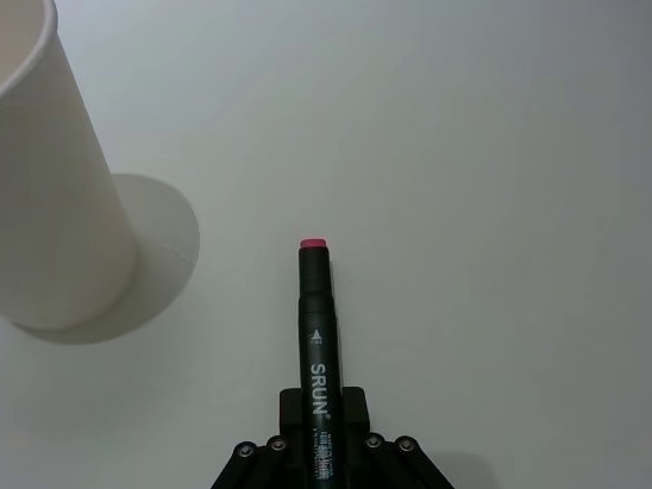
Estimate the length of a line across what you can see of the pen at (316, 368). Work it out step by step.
Real size ≈ 1.4 cm
Edge pixels: (300, 370), (339, 367)
Size in pixels = √((339 − 300)² + (370 − 367)²) = 39 px
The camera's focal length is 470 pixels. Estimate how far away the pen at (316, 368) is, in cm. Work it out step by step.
Distance from the camera = focal length × real size / size in pixels = 470 × 1.4 / 39 = 16.9 cm
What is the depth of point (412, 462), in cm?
13.9
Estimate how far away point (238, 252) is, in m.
0.228
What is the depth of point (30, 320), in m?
0.192
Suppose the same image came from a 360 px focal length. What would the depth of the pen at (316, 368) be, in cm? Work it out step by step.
Distance from the camera = focal length × real size / size in pixels = 360 × 1.4 / 39 = 12.9 cm
